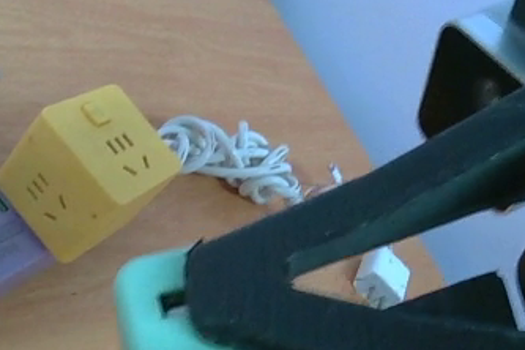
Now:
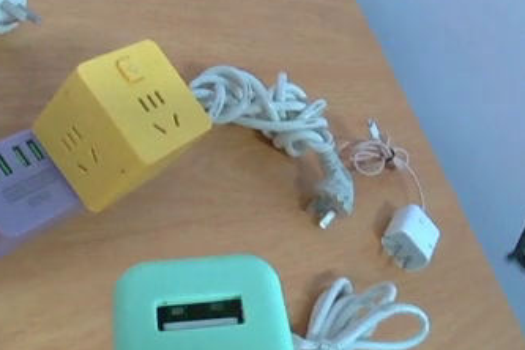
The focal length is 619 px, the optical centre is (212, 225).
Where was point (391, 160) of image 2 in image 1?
hidden
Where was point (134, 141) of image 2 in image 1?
[105, 182]
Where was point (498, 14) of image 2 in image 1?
hidden
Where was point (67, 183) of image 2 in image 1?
[33, 235]
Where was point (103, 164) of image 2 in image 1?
[72, 210]
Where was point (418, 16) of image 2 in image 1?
[365, 68]
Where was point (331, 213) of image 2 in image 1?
hidden
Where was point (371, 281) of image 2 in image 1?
hidden
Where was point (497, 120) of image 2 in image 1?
hidden
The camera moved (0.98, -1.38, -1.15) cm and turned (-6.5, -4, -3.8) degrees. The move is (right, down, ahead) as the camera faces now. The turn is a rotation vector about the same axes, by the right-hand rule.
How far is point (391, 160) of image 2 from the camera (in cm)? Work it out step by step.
Same point in image 1: hidden, so can't triangulate
Depth by eye ≈ 56.1 cm
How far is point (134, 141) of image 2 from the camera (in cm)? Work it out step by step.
Same point in image 1: (105, 182)
Lens distortion: small
Without the rotation = (105, 182) rotated by (6.5, 4, 3.8) degrees = (153, 106)
Shift in y = 106 - 141 = -35 px
Pixels from centre = 106 - 225 = -119 px
Depth = (focal length * move down - pixels from centre * move ahead) / shift = (619 * (-1.38) - (-119) * (-1.15)) / (-35) = (-854.22 - 136.85) / (-35) = -991.07 / (-35) = 28.3 cm
